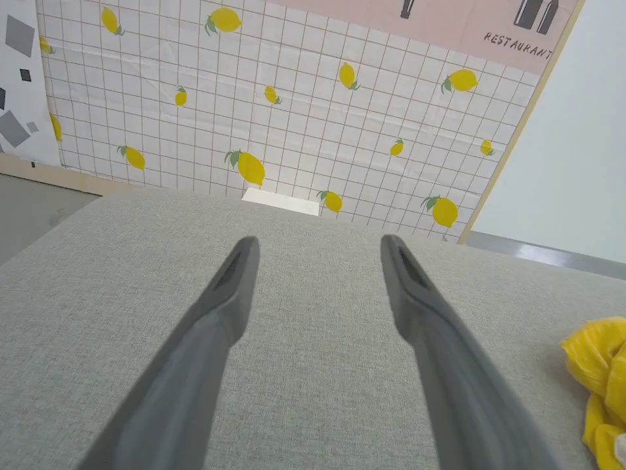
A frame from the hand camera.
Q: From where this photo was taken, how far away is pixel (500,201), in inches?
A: 45.2
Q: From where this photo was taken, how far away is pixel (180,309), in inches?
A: 10.1
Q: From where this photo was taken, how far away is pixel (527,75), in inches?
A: 30.4
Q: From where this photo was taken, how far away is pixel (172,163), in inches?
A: 36.8
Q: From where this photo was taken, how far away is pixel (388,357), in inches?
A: 10.0
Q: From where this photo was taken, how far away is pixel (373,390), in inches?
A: 9.0
